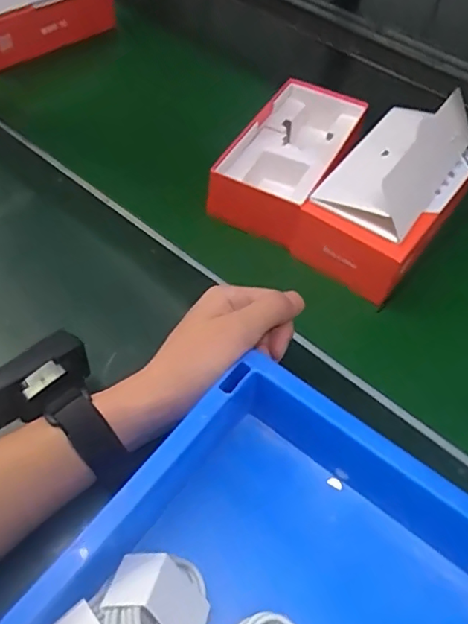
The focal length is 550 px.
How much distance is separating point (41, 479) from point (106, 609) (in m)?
0.084

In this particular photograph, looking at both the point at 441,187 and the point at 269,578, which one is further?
the point at 441,187

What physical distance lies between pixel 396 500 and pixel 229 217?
0.924ft

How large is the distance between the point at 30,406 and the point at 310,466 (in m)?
0.177

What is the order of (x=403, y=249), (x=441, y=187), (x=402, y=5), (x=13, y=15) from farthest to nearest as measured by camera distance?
(x=402, y=5) → (x=13, y=15) → (x=441, y=187) → (x=403, y=249)

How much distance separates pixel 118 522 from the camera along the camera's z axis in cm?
27.9

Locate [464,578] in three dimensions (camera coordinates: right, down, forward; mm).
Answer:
(130, 149, 315)

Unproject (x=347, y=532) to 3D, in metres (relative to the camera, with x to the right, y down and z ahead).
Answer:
(0.069, 0.133, 0.338)

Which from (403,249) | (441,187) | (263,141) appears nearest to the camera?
(403,249)

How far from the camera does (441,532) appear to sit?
0.330 metres

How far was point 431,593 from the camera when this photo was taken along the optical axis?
31.5cm

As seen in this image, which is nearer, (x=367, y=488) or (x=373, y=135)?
(x=367, y=488)

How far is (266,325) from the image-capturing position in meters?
0.344

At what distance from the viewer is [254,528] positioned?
341 mm

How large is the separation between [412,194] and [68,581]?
0.353m

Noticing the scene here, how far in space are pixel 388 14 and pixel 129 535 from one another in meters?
1.311

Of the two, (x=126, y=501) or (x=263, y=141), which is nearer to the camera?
(x=126, y=501)

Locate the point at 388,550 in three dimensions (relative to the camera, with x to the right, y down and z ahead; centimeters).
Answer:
(9.1, 14.1, 33.1)

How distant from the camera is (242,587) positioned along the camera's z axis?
1.085 ft

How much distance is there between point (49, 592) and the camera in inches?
10.24

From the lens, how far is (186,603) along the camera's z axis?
0.922 ft

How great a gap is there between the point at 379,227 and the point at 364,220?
0.012m

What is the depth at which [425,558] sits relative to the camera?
0.325m
